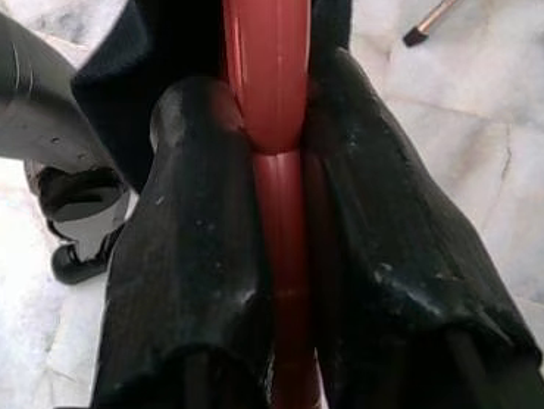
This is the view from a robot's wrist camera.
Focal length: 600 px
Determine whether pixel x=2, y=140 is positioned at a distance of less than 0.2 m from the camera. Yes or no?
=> No.
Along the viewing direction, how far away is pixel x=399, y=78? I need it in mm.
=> 957 mm.
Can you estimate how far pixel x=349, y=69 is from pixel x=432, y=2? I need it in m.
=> 1.018 m.
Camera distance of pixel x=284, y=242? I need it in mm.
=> 73 mm.
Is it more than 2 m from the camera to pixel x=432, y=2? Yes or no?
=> No.
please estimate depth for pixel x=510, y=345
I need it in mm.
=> 71 mm.
